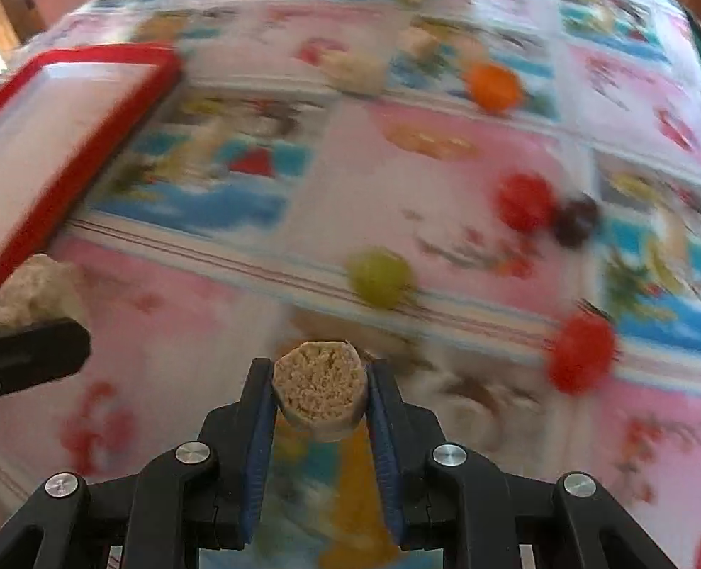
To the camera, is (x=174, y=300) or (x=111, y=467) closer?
(x=111, y=467)

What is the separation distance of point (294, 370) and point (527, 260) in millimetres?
135

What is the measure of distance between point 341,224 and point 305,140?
6.7 centimetres

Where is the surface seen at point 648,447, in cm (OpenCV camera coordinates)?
(12.9, 7.1, 14.5)

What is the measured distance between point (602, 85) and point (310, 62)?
227 mm

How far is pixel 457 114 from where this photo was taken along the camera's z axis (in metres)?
0.250

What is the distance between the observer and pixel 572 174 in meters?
0.223

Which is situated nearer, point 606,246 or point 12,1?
point 606,246

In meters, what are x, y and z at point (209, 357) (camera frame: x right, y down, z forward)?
(-0.060, 0.032, 0.178)

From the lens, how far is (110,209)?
0.225 metres

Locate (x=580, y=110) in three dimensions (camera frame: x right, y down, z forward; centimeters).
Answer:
(16.1, -11.6, 25.4)

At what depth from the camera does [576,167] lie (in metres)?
0.226

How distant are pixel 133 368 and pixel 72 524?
131 mm

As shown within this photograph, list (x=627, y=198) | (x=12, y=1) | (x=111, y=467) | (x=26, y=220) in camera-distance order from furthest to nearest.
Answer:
(x=12, y=1) > (x=627, y=198) > (x=26, y=220) > (x=111, y=467)

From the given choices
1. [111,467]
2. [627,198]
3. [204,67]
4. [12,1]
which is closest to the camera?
[111,467]

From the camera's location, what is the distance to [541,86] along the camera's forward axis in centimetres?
26.7

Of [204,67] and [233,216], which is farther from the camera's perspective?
[204,67]

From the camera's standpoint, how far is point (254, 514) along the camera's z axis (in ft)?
0.246

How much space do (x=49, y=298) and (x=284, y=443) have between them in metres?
0.100

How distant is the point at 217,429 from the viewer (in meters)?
0.086

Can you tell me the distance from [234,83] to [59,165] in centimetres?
14.0

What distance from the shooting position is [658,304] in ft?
0.587

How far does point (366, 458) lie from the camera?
6.10 inches
